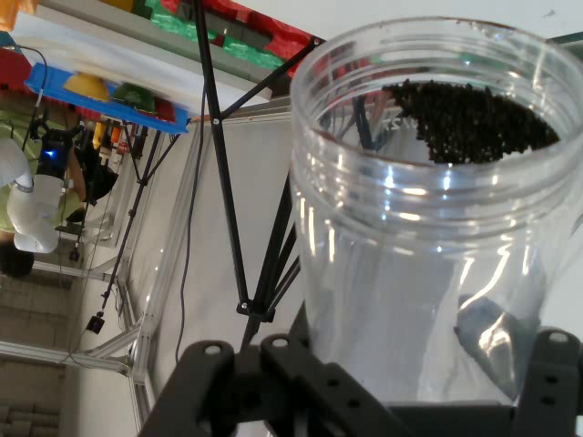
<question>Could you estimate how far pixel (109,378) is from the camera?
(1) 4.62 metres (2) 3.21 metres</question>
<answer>2</answer>
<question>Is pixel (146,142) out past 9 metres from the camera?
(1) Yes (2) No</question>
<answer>2</answer>
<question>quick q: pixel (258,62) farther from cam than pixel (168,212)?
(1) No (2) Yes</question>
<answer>1</answer>
